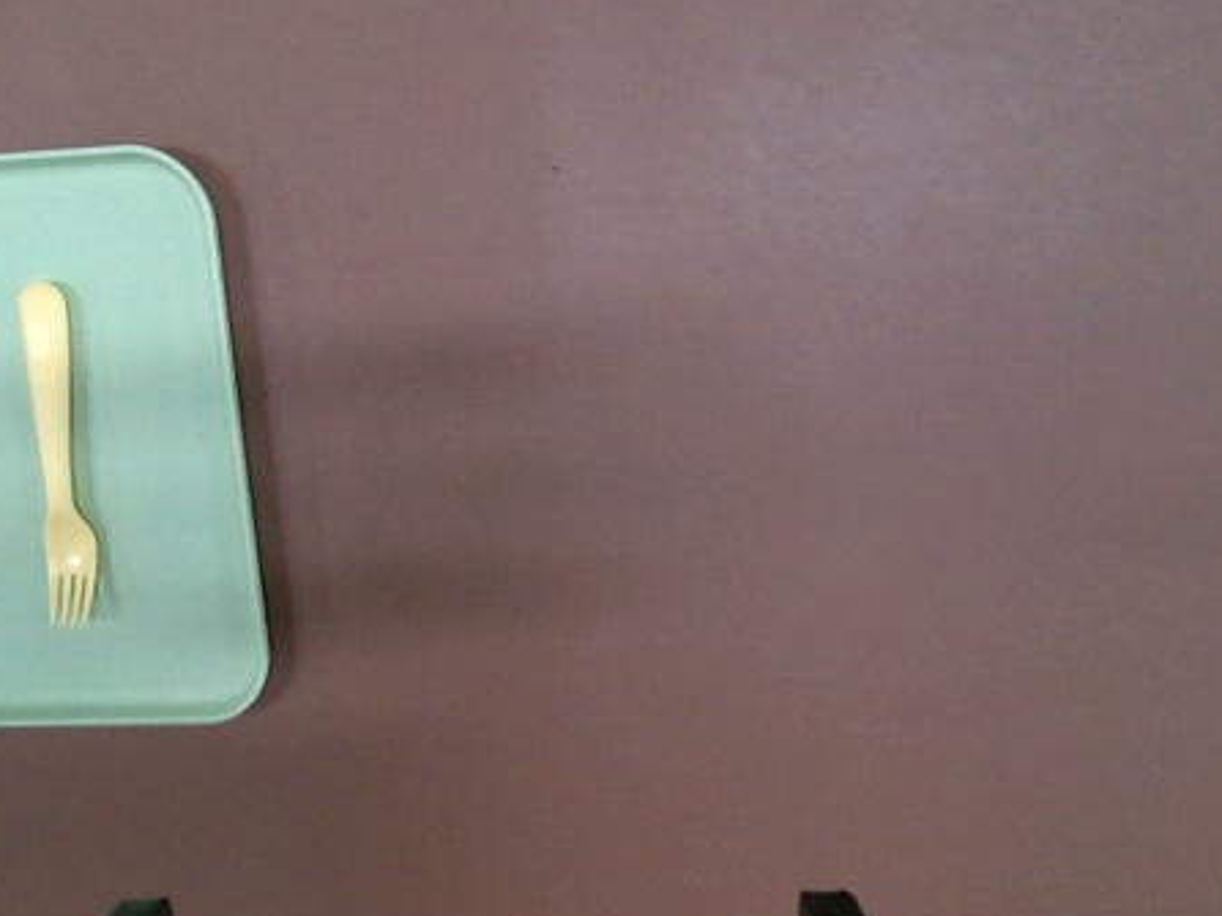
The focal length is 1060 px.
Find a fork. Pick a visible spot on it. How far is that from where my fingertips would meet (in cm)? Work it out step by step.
Where the fingertips would meet: at (489, 909), depth ~ 16.4 cm
Fork: at (69, 540), depth ~ 49.7 cm
Ahead = object depth - fingertip depth = 49.7 - 16.4 = 33.3 cm
Right of the fingertips ~ -22.0 cm
Down from the fingertips ~ -5.2 cm
Distance = sqrt(ahead**2 + right**2 + down**2) = sqrt(33.3**2 + (-22.0)**2 + (-5.2)**2) = 40.2 cm
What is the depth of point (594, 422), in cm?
46.9
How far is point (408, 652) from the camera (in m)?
0.504
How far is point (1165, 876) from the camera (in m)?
0.503
